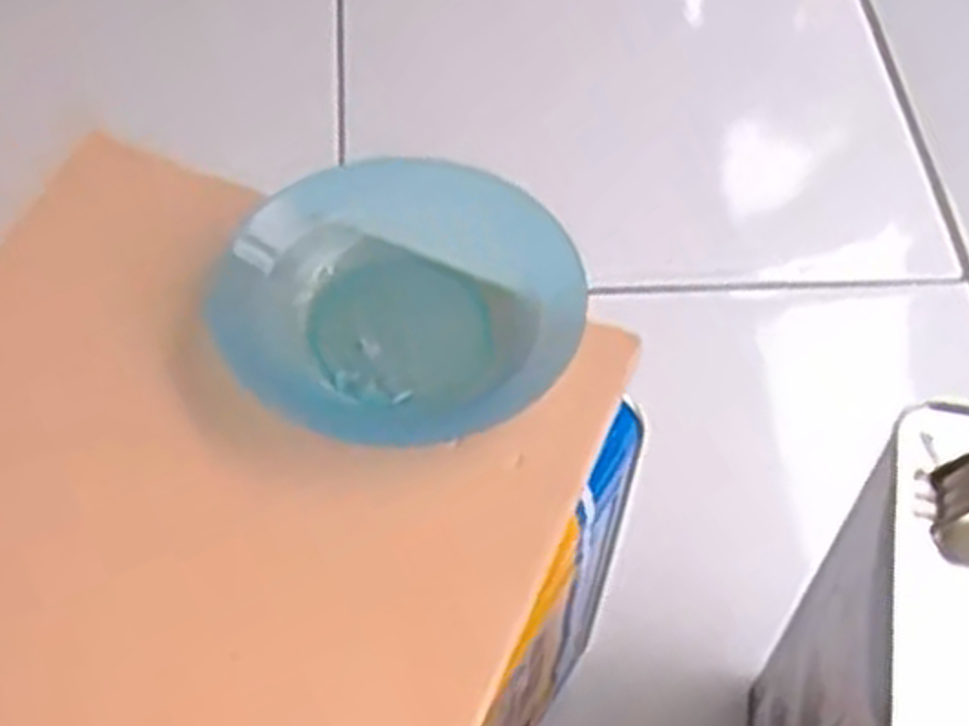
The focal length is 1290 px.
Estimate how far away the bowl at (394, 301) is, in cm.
47.0
